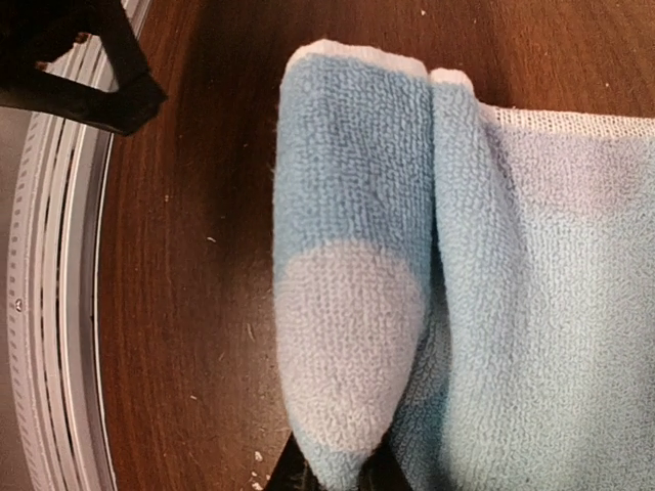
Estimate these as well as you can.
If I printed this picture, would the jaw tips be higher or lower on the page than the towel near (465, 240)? lower
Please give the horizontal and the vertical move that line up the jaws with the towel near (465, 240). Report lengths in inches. 1.1 inches right and 2.3 inches up
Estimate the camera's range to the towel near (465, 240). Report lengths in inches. 2.8 inches
